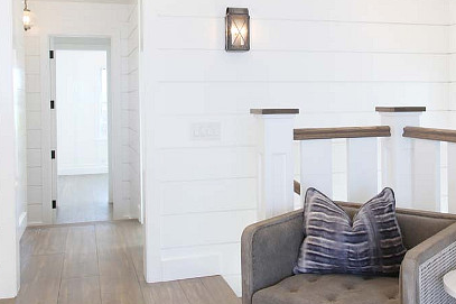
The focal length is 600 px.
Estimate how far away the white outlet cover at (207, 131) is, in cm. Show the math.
Edges: (190, 131), (221, 131)
Physical span ~ 22.0 cm
Apparent span = 221 - 190 = 31 px
Depth = focal length * physical span / apparent span = 600 * 22.0 / 31 = 425.8 cm
